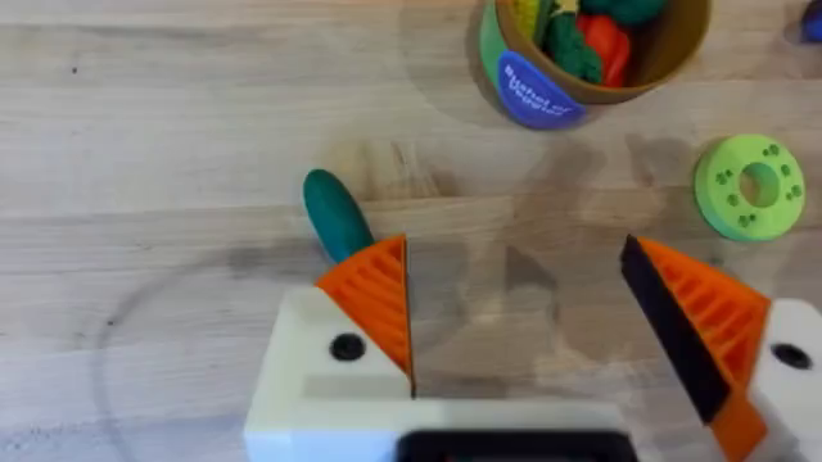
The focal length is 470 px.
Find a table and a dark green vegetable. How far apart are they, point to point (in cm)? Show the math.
Table: pixel (153, 128), depth ≈ 33.1 cm
Dark green vegetable: pixel (337, 214), depth ≈ 31.2 cm
Offset across the image ≈ 14.7 cm
Depth offset = 33.1 - 31.2 = 1.9 cm
Total distance = √(offset across the image² + depth offset²) = √(14.7² + 1.9²) = 14.8 cm
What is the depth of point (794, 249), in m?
0.40
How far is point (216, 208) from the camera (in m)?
0.33
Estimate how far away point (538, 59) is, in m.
0.28
